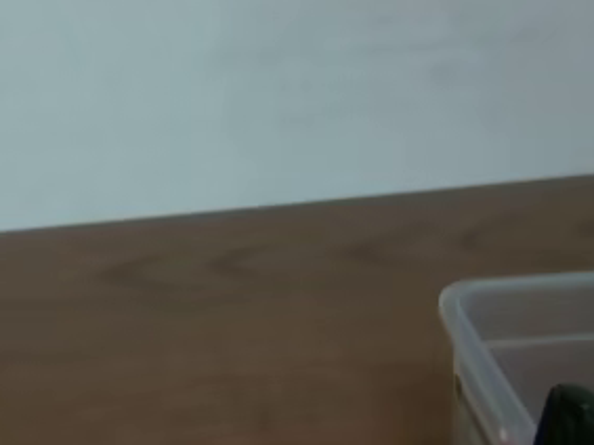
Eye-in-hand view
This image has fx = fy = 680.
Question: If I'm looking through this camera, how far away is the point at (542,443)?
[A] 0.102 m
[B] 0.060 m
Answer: A

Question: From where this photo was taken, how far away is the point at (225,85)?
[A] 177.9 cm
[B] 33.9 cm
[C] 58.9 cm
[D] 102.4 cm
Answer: C

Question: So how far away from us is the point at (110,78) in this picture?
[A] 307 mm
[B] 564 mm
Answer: B

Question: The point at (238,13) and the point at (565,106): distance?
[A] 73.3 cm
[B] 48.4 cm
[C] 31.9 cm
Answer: C

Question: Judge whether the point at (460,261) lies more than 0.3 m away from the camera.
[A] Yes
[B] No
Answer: A

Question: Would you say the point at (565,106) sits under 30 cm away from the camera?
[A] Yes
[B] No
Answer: B

